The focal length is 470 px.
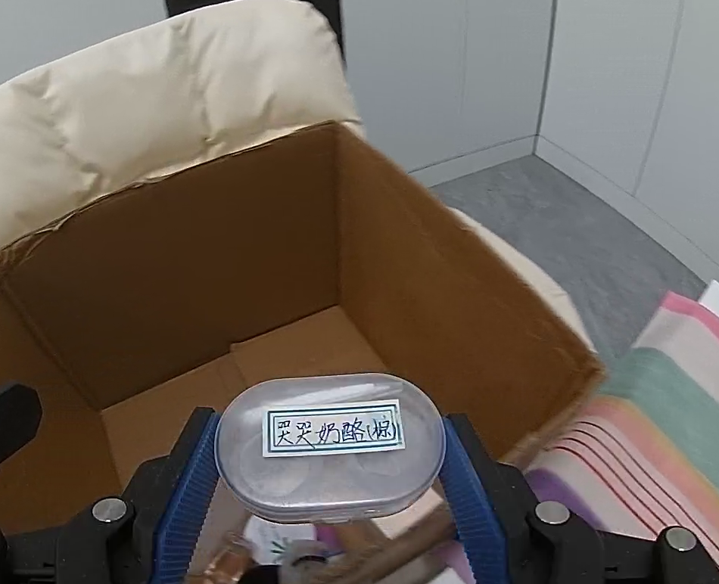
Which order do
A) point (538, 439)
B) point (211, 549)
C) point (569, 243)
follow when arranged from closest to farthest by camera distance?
point (538, 439), point (211, 549), point (569, 243)

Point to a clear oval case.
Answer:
(332, 456)

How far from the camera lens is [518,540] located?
0.072 metres

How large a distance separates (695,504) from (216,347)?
1.574 feet

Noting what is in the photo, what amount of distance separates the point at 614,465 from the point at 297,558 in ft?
0.875

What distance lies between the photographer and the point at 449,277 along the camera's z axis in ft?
1.004

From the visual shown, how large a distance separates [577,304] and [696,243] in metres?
0.474

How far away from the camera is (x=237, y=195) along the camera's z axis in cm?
34.9

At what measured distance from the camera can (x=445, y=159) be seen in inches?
54.09

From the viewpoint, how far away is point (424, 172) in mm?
1369

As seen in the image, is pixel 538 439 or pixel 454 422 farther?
pixel 538 439

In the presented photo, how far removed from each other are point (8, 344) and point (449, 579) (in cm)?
35.1

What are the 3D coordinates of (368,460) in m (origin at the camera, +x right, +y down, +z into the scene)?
(0.003, 0.041, 0.108)

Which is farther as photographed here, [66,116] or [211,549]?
[66,116]

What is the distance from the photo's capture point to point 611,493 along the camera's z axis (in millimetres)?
314

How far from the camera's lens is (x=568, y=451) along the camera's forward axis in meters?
0.347

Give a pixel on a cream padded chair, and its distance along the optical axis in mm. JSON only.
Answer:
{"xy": [141, 112], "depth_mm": 445}

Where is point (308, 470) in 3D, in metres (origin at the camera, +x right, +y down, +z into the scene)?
(-0.012, 0.043, 0.107)

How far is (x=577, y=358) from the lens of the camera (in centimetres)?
21.9

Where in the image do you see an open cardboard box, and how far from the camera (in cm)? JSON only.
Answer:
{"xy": [171, 293], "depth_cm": 37.3}
